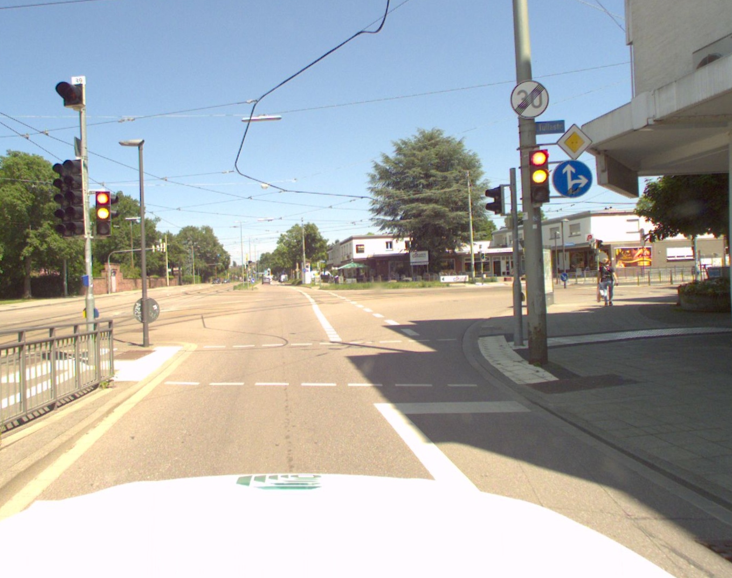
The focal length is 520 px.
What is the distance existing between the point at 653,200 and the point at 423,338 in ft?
28.8

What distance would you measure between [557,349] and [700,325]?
169 inches

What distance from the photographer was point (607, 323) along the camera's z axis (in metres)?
13.7

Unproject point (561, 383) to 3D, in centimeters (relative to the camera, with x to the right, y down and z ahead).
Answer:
(250, 123, 757)

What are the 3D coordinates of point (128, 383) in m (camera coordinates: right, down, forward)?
(-3.51, 1.39, 7.21)

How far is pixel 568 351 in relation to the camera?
9900mm

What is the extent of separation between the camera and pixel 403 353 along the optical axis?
1034 centimetres

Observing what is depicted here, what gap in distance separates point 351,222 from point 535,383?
32.7 meters

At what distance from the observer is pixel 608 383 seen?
7.41m

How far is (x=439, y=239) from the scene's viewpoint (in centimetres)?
6421

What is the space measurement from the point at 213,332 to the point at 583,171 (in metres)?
9.97

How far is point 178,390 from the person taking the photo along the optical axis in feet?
22.7

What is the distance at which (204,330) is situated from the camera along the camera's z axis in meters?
14.8

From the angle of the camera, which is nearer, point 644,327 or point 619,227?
point 644,327

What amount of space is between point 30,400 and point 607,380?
7439 mm

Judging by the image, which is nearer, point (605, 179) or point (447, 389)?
point (447, 389)

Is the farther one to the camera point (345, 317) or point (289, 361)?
point (345, 317)

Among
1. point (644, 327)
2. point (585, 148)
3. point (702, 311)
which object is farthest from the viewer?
point (702, 311)

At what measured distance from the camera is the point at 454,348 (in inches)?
430

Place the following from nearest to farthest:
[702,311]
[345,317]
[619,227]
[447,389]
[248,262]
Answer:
[447,389], [702,311], [345,317], [619,227], [248,262]

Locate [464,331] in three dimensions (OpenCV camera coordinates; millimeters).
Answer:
(2314, 1052, 13861)

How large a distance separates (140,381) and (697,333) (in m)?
10.1

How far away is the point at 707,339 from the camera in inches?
402
